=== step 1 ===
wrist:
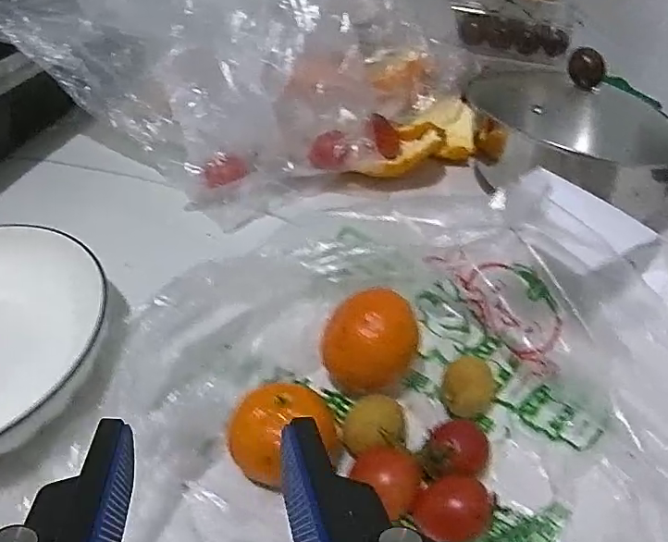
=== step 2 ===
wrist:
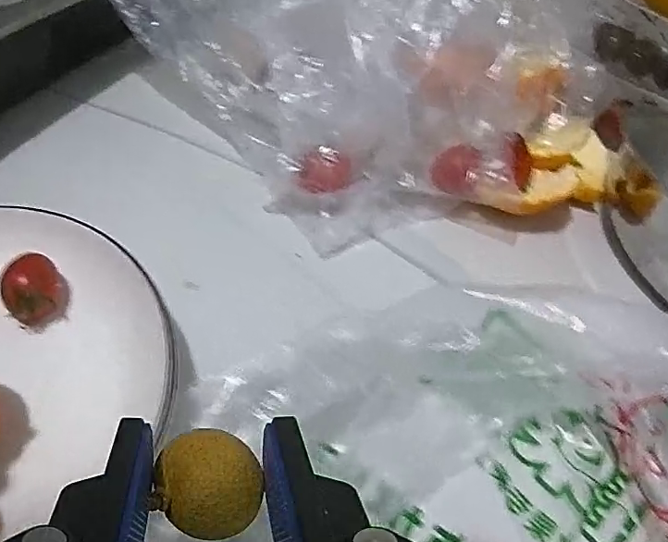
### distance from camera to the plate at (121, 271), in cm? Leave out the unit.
20.7

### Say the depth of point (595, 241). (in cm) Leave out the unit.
32.8

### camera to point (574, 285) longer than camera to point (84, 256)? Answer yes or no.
Yes.

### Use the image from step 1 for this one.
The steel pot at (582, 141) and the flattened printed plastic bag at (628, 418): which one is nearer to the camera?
flattened printed plastic bag

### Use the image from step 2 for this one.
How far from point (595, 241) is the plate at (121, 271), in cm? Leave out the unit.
27.4

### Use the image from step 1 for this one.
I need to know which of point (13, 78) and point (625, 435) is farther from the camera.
point (13, 78)

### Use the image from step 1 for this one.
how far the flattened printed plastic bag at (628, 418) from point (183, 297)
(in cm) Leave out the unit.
19.9

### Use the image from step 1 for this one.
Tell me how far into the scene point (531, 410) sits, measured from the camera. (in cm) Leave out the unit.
24.2

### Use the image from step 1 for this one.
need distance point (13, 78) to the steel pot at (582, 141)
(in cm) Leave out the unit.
42.4

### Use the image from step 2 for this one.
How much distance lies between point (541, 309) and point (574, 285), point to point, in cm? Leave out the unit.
10.1

